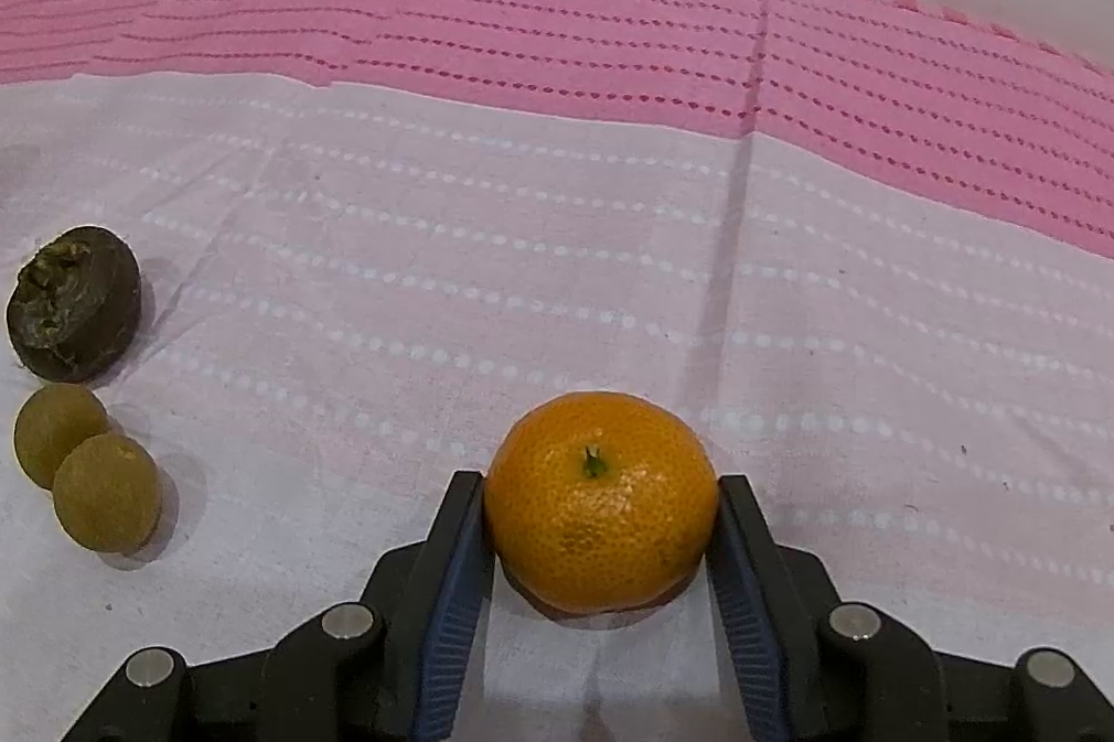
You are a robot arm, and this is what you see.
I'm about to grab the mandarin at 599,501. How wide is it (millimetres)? 38 mm
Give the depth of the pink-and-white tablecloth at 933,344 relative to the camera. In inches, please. 6.1 in
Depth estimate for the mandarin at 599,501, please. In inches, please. 3.9 in
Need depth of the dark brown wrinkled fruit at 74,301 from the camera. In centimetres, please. 12.8 cm
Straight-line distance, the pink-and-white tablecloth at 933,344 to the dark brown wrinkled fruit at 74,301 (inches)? 8.4 in
